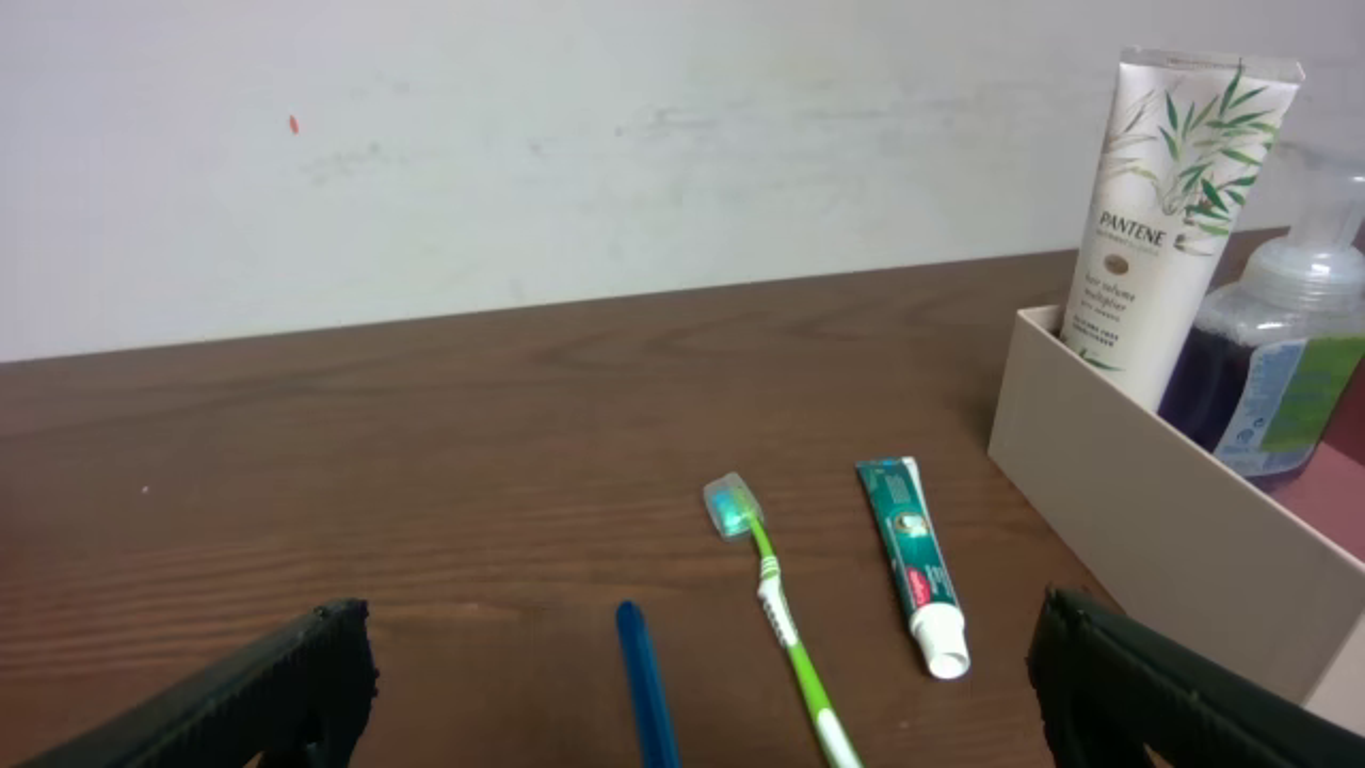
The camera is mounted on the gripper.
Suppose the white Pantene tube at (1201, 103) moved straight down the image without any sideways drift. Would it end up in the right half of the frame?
yes
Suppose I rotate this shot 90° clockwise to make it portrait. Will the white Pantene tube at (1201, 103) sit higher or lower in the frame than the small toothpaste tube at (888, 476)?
lower
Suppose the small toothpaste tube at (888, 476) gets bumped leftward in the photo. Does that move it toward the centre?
yes
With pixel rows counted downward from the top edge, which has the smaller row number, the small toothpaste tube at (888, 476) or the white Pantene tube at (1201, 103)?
the white Pantene tube
